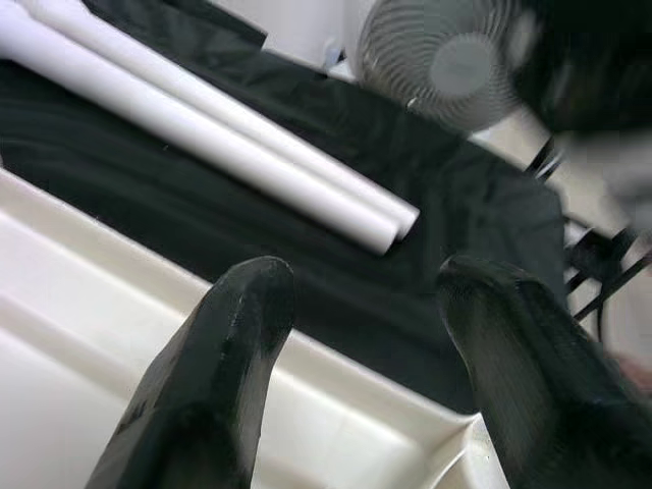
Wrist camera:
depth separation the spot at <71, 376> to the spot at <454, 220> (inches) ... 7.6
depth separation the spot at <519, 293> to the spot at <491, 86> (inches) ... 17.9
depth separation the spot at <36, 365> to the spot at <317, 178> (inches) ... 5.3
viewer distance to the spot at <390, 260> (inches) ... 12.2
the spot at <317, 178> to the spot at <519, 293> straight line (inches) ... 10.0
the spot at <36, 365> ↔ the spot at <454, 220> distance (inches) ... 12.6
